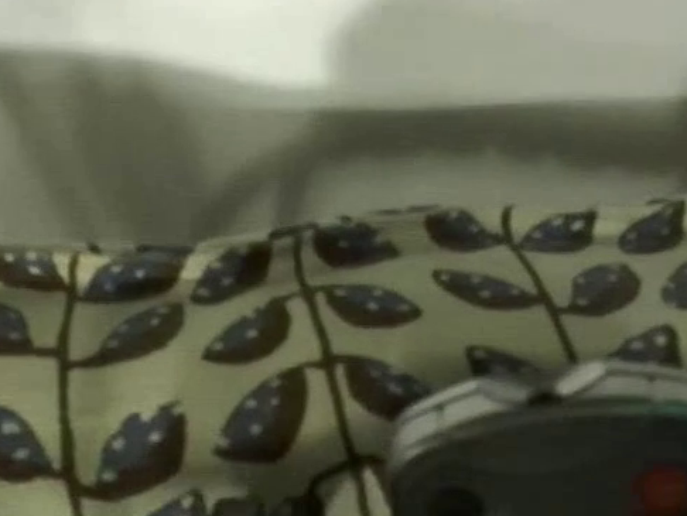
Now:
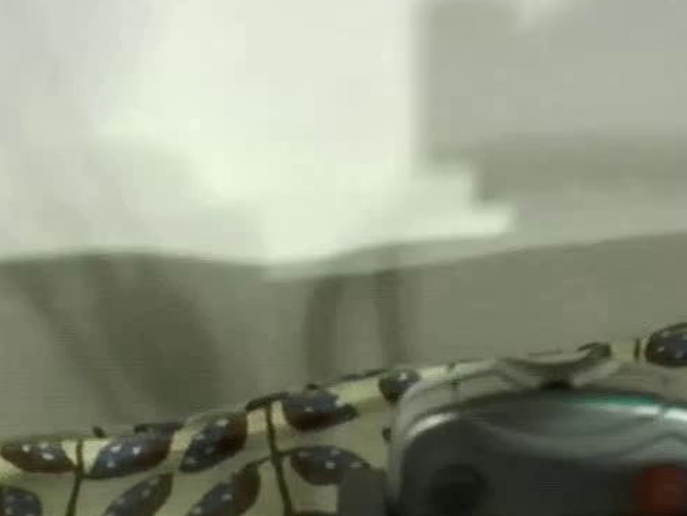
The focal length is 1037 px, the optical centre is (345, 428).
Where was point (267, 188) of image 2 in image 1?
out of view
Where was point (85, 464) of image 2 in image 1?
[79, 284]
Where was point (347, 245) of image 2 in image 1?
[374, 74]
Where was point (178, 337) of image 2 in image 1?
[169, 166]
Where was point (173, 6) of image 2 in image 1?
out of view
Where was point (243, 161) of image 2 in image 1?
out of view
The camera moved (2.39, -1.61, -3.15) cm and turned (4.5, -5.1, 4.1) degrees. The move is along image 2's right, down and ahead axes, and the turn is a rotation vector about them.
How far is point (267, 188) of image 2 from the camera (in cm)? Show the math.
In image 1: out of view, so can't triangulate
Depth ≈ 28.2 cm
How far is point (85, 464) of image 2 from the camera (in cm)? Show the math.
In image 1: (79, 284)
Lens distortion: small
Without the rotation = (79, 284) rotated by (-4.5, 5.1, -4.1) degrees = (170, 384)
Shift in x = 170 - 85 = 85 px
Pixels from centre = 170 - 345 = -175 px
Depth = (focal length × move right - pixels from centre × move ahead) / shift = (1037 × 2.39 - (-175) × (-3.15)) / 85 = (2478.43 - 551.25) / 85 = 1927.18 / 85 = 22.7 cm
